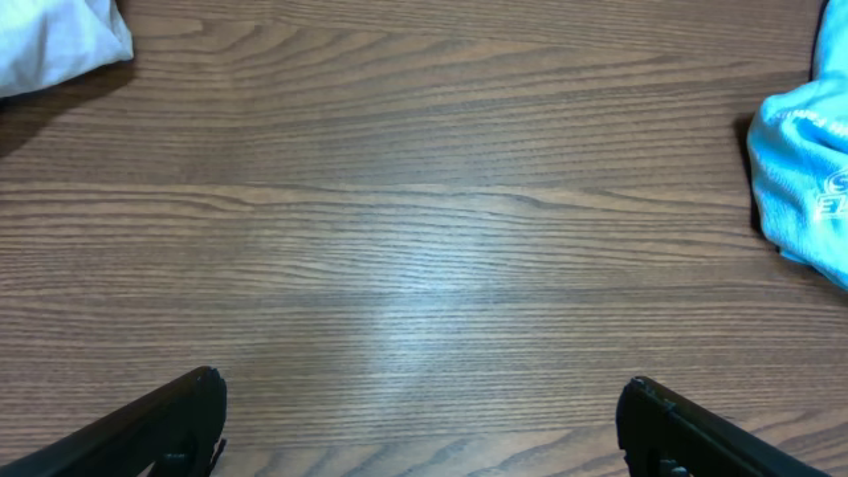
Relative to the gripper's current aim, how far over and up or down is the garment at pixel (799, 127)?

Right by 27.0 cm / up by 0.9 cm

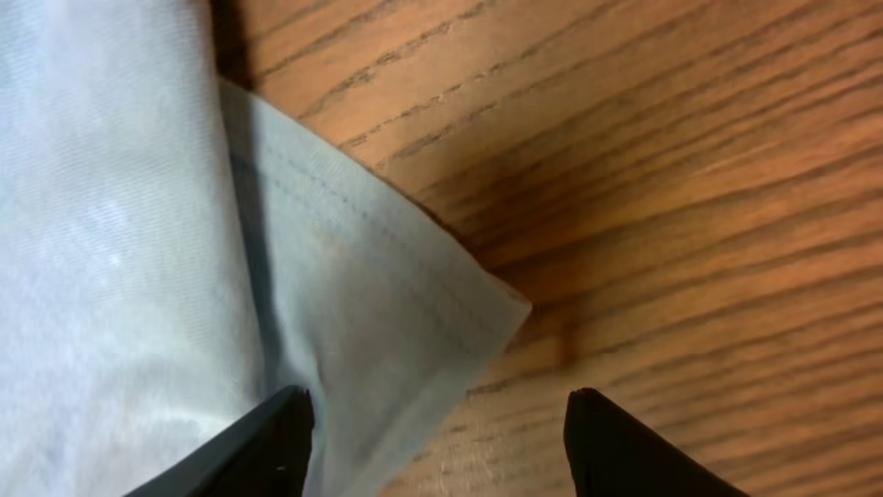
Relative to the gripper's current aim, how far over and up or down is the garment at pixel (200, 291)?

Left by 5.7 cm / up by 1.7 cm

